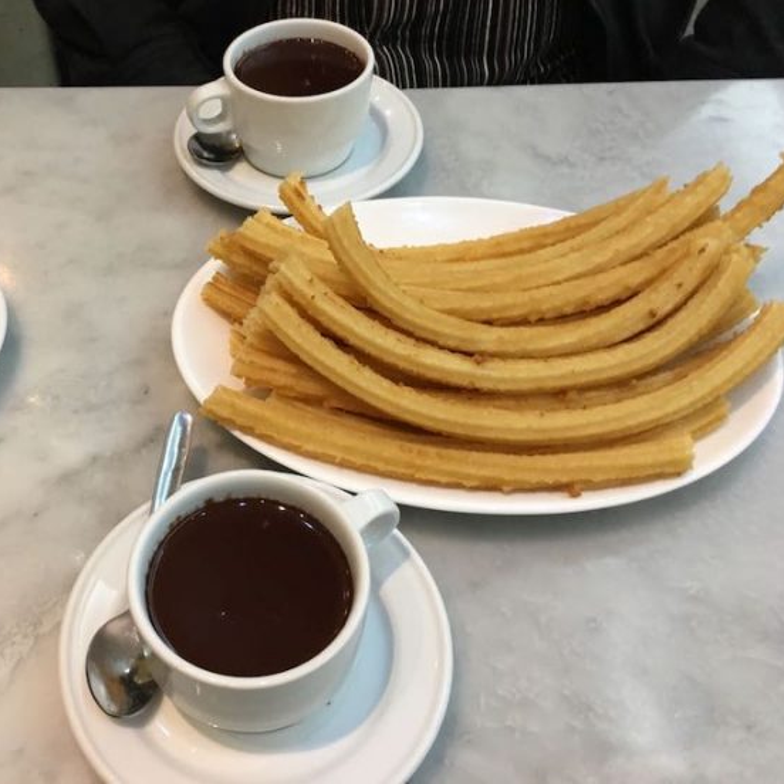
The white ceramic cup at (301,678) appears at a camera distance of 21.0 inches.
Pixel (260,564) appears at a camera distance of 22.5 inches.
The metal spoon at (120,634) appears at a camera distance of 23.4 inches.
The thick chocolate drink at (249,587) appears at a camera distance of 22.3 inches.
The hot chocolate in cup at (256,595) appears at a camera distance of 22.2 inches.
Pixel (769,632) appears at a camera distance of 24.6 inches.
